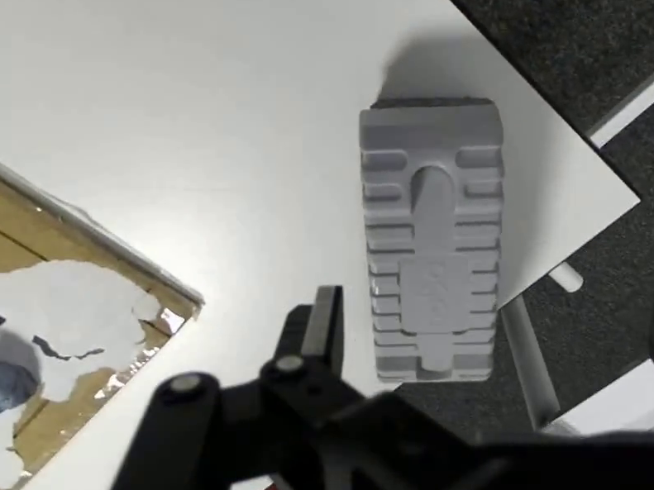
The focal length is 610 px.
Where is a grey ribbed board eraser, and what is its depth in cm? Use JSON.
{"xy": [430, 139], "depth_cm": 21.2}
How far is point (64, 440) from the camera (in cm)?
35.1
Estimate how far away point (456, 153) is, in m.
0.211
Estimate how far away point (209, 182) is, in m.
0.268
